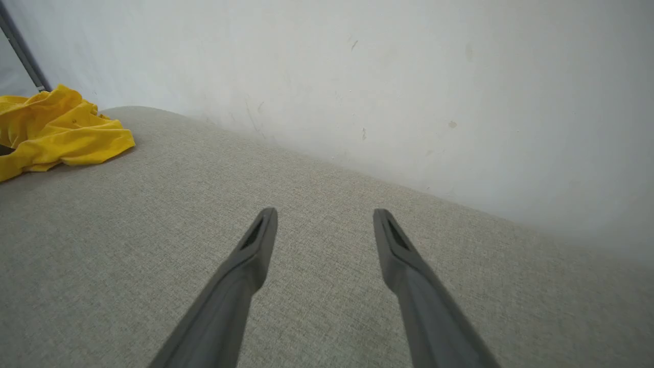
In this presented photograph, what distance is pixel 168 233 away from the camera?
0.687 ft

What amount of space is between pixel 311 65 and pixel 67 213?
0.348 m

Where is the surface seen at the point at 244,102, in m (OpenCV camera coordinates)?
(-0.165, -0.166, 0.525)

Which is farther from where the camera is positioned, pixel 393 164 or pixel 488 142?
pixel 393 164

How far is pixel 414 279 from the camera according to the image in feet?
0.236

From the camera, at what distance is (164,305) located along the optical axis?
0.160 meters

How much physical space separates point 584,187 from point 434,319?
1.166ft

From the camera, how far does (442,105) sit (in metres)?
0.322

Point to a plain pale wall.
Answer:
(409, 77)

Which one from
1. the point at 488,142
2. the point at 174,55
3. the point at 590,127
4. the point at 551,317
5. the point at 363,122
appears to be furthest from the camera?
the point at 174,55

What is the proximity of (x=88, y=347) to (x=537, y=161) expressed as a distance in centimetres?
44.0

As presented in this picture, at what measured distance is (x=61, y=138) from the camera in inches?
10.98

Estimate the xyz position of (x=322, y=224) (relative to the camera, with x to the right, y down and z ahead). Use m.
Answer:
(-0.002, 0.037, 0.226)

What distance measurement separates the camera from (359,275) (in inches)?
7.24

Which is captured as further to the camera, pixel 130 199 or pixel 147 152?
pixel 147 152

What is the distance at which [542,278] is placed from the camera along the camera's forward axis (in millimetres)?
189

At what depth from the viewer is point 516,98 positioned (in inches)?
10.82

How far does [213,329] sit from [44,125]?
1.294ft
